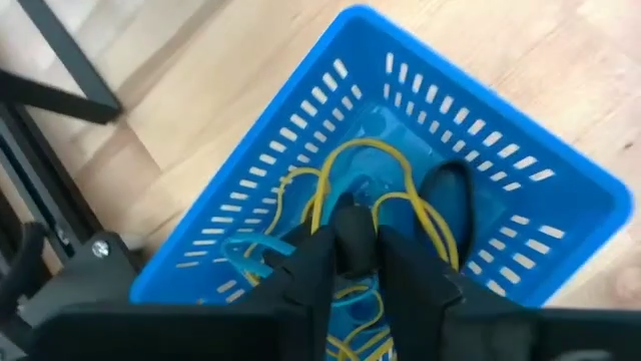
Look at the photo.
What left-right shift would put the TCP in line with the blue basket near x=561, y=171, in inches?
Right: 2.6 in.
